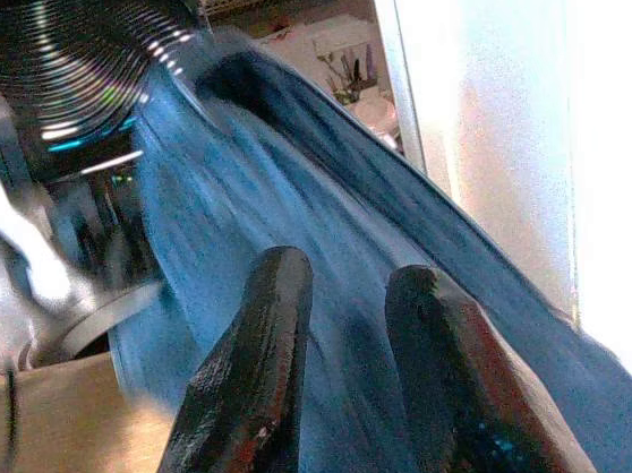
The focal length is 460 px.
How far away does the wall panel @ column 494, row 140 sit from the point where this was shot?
0.301 metres

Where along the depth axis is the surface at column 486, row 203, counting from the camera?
0.338 metres

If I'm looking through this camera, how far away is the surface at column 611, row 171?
0.237 metres

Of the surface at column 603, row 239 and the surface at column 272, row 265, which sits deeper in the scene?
the surface at column 603, row 239

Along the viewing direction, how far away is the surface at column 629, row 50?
0.216 metres

